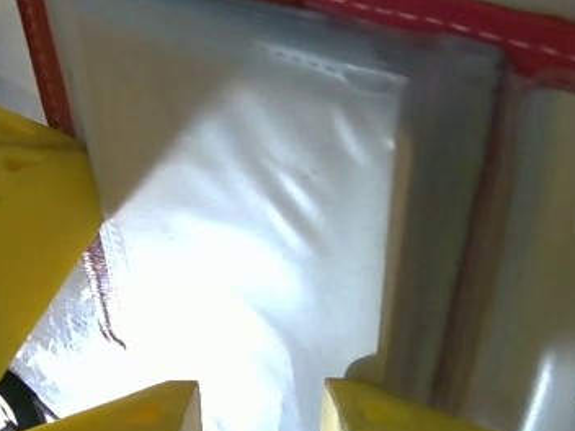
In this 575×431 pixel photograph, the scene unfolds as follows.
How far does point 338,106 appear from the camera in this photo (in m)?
0.066

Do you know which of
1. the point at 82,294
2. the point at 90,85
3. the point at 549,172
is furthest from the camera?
the point at 82,294

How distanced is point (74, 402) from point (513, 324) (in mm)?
201

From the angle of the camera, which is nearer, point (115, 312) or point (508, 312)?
point (508, 312)

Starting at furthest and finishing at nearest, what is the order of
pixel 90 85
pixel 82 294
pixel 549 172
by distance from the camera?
1. pixel 82 294
2. pixel 90 85
3. pixel 549 172

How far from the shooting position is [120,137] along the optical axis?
98 millimetres

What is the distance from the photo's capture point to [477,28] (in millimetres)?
62

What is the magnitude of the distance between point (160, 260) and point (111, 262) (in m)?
0.022

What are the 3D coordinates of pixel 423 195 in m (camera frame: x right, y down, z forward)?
(0.014, -0.002, 0.067)

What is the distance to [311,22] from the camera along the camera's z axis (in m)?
0.069

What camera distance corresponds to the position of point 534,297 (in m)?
0.073

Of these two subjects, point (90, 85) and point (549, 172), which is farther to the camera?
point (90, 85)

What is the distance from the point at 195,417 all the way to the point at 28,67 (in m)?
0.079

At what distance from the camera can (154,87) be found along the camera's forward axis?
85 mm

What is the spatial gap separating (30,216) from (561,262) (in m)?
0.077

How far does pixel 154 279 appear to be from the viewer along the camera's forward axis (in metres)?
0.116

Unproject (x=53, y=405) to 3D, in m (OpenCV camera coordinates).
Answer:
(-0.097, 0.079, 0.265)

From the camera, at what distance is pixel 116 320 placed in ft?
0.482

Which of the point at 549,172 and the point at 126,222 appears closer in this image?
the point at 549,172

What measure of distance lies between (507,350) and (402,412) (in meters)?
0.015

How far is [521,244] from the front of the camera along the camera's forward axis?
7.0 centimetres

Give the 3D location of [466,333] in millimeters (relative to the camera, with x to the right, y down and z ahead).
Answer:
(22, 15, 81)

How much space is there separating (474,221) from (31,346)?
207 millimetres
